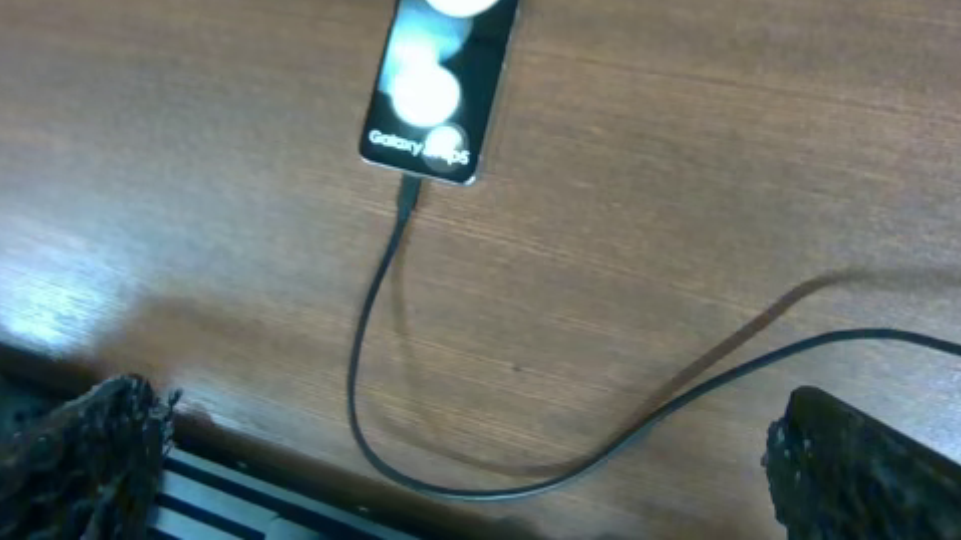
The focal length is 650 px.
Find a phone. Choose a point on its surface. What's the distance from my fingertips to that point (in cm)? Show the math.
Where the fingertips would meet: pixel (472, 416), depth ≈ 9.5 cm
Phone: pixel (428, 117), depth ≈ 35.7 cm
Forward = object depth − fingertip depth = 35.7 − 9.5 = 26.2 cm
Right of the fingertips ≈ -2.5 cm
Down from the fingertips ≈ -6.7 cm
Total distance = √(forward² + right² + down²) = √(26.2² + (-2.5)² + (-6.7)²) = 27.2 cm
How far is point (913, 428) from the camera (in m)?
0.287
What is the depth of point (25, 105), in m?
0.441
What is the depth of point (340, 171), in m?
0.373
